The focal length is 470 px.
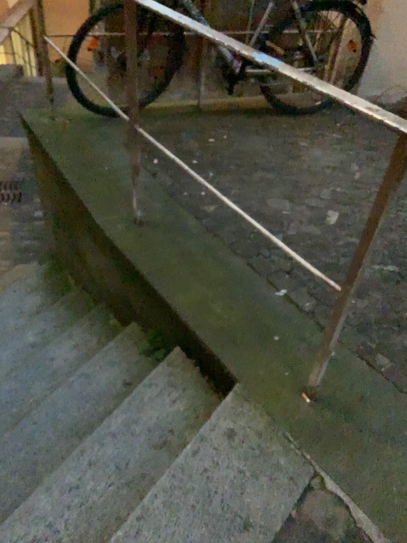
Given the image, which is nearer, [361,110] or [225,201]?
[361,110]

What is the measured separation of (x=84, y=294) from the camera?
2.79 metres

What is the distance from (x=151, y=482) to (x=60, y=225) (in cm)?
197

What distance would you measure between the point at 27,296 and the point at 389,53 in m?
2.82

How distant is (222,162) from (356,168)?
0.75m

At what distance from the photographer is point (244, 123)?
9.54 ft

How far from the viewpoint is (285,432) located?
1.38 m

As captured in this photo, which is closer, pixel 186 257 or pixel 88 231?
pixel 186 257

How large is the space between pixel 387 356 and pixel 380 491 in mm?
488

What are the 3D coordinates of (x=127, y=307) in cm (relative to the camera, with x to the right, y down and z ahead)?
(-37, 18, 229)

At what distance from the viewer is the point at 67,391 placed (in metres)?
1.89

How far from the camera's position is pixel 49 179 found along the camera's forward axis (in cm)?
281

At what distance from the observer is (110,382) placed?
188 cm

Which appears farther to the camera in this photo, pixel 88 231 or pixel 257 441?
pixel 88 231

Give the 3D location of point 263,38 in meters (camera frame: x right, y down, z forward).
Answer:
(0.34, -1.33, 2.64)

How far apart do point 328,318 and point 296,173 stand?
141 centimetres

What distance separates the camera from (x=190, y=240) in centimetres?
203

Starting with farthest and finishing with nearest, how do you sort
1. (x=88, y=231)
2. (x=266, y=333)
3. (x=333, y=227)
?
(x=88, y=231), (x=333, y=227), (x=266, y=333)

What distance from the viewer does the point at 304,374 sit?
1529 mm

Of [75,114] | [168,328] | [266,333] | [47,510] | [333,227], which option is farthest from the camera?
[75,114]

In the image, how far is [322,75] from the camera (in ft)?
9.36

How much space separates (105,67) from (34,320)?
1464mm

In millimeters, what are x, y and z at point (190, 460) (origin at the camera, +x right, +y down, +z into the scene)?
(-37, 530, 1307)
